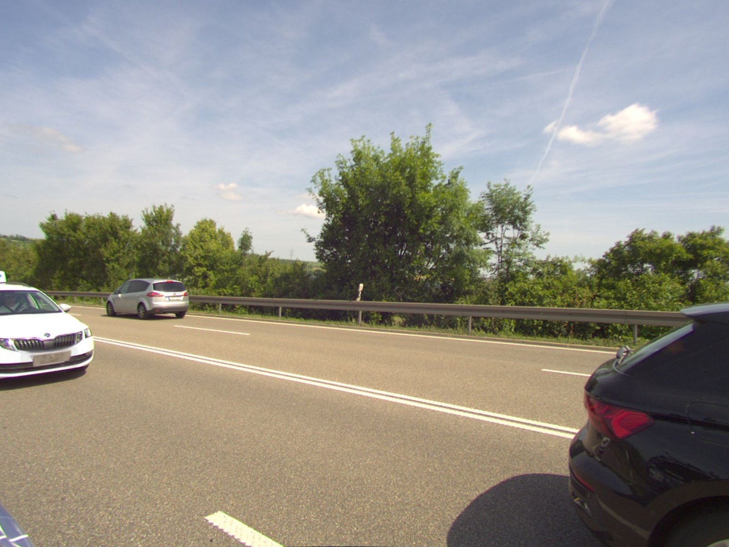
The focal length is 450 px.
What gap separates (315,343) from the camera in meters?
11.2

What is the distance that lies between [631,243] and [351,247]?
970cm

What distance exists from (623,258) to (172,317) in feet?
49.9

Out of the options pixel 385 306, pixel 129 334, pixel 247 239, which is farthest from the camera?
pixel 247 239

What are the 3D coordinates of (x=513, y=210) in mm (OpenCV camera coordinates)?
(4853, -2000, 15076)

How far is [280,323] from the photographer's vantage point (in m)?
16.7

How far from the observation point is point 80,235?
3476 centimetres

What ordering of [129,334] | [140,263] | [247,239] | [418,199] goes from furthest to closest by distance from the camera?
[140,263]
[247,239]
[418,199]
[129,334]

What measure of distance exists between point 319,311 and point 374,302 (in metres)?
2.60

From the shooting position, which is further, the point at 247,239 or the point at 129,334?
the point at 247,239

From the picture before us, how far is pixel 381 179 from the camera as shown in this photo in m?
16.6

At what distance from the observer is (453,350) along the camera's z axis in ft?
33.6

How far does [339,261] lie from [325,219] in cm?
258

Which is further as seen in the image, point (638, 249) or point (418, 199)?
point (418, 199)

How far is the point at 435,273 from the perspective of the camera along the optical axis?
16833 millimetres

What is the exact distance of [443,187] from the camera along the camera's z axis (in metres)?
16.4

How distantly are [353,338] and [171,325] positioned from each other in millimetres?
7251

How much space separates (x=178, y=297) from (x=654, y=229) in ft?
50.9

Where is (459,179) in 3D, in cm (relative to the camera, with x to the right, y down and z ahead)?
(379, -363, 1834)

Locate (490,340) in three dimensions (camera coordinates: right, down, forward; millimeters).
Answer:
(3230, 1682, 11856)

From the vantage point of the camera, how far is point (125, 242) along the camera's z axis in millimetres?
33922

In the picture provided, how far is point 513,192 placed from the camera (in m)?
15.0

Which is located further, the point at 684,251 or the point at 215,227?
the point at 215,227
